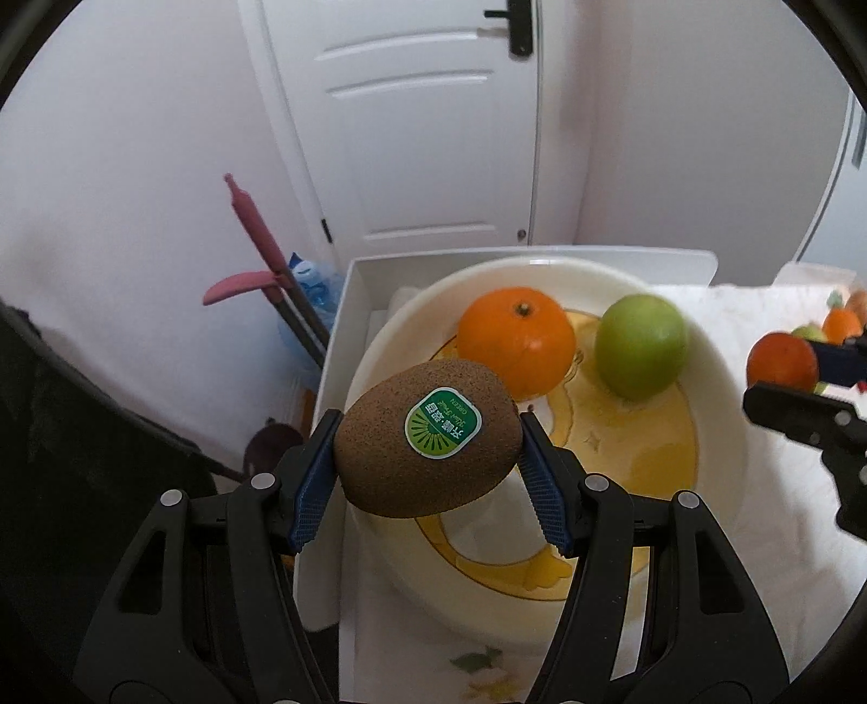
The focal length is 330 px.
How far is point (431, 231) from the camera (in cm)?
118.7
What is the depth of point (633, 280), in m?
0.170
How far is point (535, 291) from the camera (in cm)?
15.3
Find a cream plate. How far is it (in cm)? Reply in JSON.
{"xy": [715, 392], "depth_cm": 12.8}
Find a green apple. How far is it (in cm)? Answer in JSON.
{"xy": [642, 338], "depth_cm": 13.1}
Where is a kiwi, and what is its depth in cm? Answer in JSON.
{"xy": [432, 438], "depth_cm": 8.1}
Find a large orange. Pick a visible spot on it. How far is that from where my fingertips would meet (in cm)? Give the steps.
Where the fingertips would meet: at (430, 418), depth ≈ 13.1 cm
Large orange: at (519, 333), depth ≈ 13.7 cm
Ahead = object depth - fingertip depth = 13.7 - 13.1 = 0.6 cm
Right of the fingertips ≈ 3.7 cm
Down from the fingertips ≈ -3.4 cm
Straight-line distance = √(ahead² + right² + down²) = √(0.6² + 3.7² + (-3.4)²) = 5.1 cm
